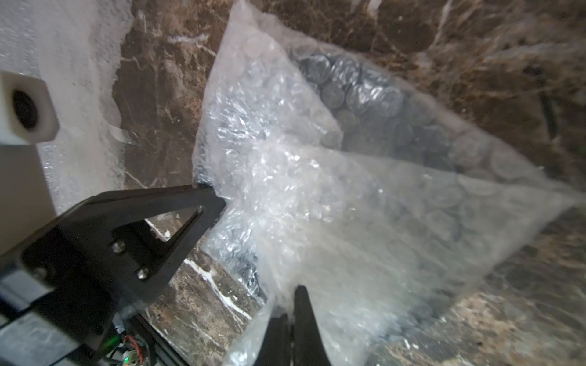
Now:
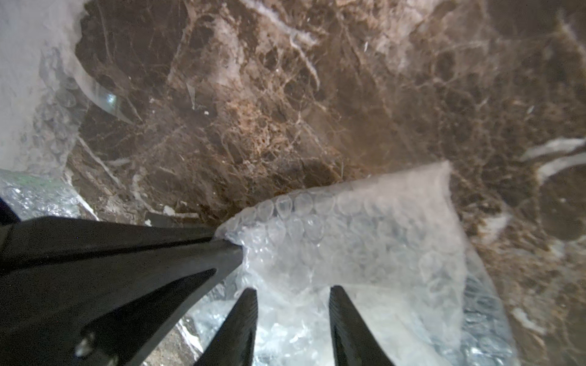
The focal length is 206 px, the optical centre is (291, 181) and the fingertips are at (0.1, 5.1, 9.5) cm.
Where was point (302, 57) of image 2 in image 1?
[205, 50]
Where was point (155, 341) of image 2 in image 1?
[172, 265]
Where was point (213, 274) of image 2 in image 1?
[201, 213]
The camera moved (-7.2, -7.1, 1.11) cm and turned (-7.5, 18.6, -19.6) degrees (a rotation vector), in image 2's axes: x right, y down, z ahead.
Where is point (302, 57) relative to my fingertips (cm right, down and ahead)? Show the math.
Same point in image 1: (205, 50)
Lens distortion: small
Without the rotation = (205, 50) rotated by (7.5, -18.6, 19.6) degrees = (171, -65)
Shift in x = 171 − 302 = -131 px
Pixels from centre = 171 − 291 = -120 px
Depth = (focal length × move right − pixels from centre × move ahead) ÷ shift = (206 × (-7.2) − (-120) × 1.11) ÷ (-131) = (-1483.2 − (-133.2)) ÷ (-131) = -1350 ÷ (-131) = 10.3 cm
Right of the camera ≈ 0.5 cm
Down from the camera ≈ -5.8 cm
From the fingertips = (right, down, depth) − fingertips = (0.5, -5.8, 10.3) − (0.1, 5.1, 9.5) = (0.4, -10.9, 0.8) cm
Between the fingers? no
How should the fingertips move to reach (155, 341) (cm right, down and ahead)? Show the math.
Same point in image 1: (172, 265)
Lens distortion: small
Without the rotation = (172, 265) rotated by (7.5, -18.6, 19.6) degrees = (40, 187)
Shift in y = 187 − 341 = -154 px
Pixels from centre = 187 − 181 = 6 px
Depth = (focal length × move down − pixels from centre × move ahead) ÷ shift = (206 × (-7.1) − 6 × 1.11) ÷ (-154) = (-1462.6 − 6.66) ÷ (-154) = -1469.26 ÷ (-154) = 9.5 cm
Right of the camera ≈ -6.4 cm
Down from the camera ≈ 7.0 cm
From the fingertips = (right, down, depth) − fingertips = (-6.4, 7.0, 9.5) − (0.1, 5.1, 9.5) = (-6.5, 1.9, 0.0) cm
Between the fingers? no
